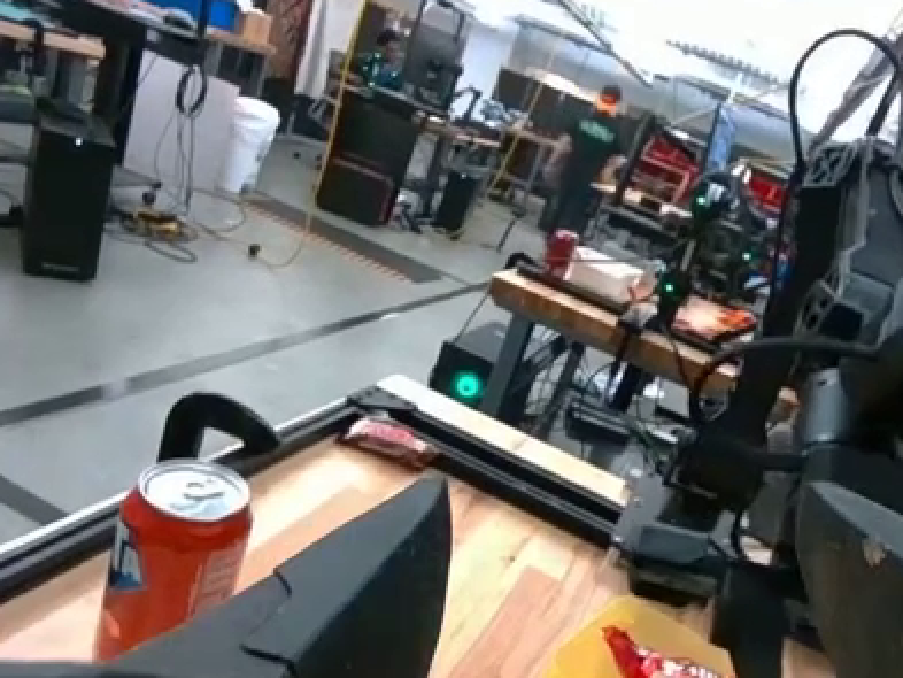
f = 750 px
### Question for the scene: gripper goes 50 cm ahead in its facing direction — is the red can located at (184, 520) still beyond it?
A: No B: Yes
A

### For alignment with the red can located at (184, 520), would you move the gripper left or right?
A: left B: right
A

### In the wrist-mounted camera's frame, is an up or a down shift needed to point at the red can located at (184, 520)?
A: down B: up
A

